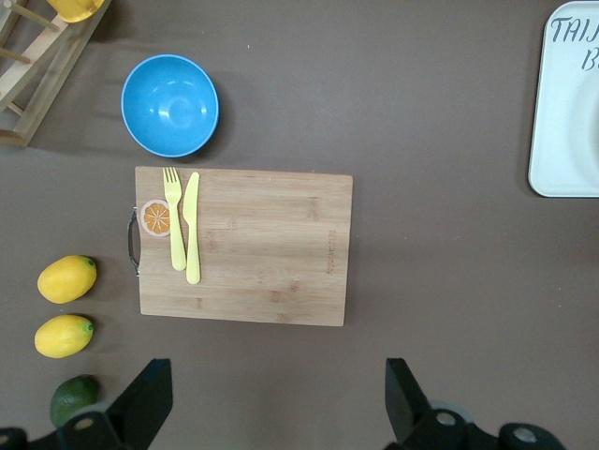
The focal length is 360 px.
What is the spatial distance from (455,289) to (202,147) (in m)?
0.444

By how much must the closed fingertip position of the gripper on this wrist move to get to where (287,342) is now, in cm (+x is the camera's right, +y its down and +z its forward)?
(-1.3, 12.1, 42.1)

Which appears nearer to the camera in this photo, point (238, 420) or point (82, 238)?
point (82, 238)

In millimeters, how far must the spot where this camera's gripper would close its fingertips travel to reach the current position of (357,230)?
406

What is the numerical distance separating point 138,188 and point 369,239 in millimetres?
355

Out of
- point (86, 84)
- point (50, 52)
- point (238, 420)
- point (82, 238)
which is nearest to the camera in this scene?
point (50, 52)

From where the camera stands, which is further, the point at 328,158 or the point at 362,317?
the point at 362,317

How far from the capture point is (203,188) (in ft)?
1.768

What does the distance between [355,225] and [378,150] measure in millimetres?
116

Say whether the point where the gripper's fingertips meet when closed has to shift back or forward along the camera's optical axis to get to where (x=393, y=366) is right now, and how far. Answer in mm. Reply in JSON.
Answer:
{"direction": "back", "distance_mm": 24}

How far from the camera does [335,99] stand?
0.525 meters

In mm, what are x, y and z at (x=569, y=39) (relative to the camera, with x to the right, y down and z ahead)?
(372, -264, 503)

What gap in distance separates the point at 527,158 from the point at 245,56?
438mm

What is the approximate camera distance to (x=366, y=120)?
1.734ft

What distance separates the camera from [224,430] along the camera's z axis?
61.3 cm

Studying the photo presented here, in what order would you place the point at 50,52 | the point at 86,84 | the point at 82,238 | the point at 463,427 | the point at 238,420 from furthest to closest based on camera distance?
the point at 238,420
the point at 82,238
the point at 86,84
the point at 50,52
the point at 463,427

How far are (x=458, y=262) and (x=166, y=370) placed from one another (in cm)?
50.8

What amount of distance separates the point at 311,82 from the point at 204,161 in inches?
7.67

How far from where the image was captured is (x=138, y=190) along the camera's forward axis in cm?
54.1

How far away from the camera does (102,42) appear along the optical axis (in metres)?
0.521

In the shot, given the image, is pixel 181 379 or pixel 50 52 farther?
pixel 181 379

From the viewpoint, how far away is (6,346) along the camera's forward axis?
1.969ft

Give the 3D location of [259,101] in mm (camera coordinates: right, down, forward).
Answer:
(-62, -186, 528)

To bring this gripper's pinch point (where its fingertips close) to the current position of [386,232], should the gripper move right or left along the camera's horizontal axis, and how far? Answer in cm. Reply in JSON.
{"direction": "right", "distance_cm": 13.8}

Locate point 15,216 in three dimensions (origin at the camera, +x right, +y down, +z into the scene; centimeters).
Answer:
(-45.2, -2.0, 56.5)

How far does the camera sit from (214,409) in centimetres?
60.7

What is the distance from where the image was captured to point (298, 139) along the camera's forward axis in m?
0.536
